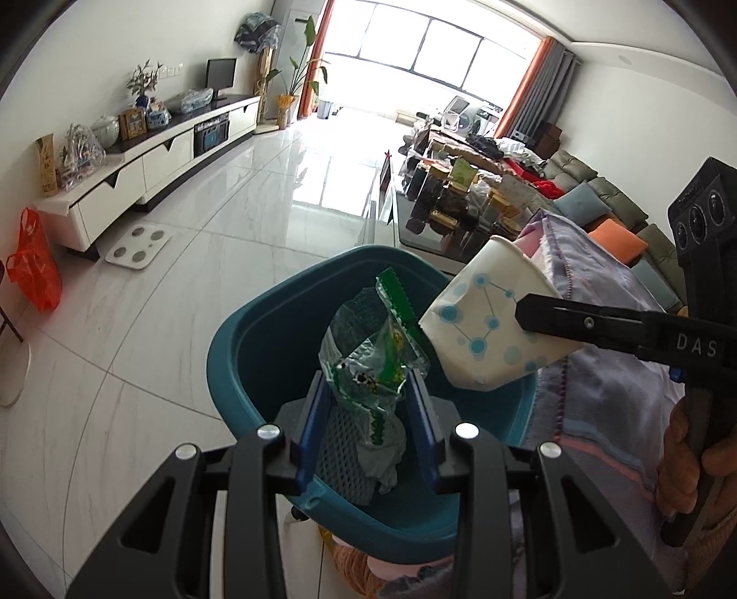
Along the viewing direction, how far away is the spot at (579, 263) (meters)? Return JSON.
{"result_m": 0.233}

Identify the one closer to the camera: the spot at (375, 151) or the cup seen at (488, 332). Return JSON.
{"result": "cup seen at (488, 332)"}

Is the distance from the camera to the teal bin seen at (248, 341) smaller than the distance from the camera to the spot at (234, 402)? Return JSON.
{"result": false}

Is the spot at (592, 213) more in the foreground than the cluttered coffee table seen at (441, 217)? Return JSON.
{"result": false}

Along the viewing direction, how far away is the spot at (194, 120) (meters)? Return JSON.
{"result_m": 1.167}

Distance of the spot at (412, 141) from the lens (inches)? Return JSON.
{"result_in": 56.4}

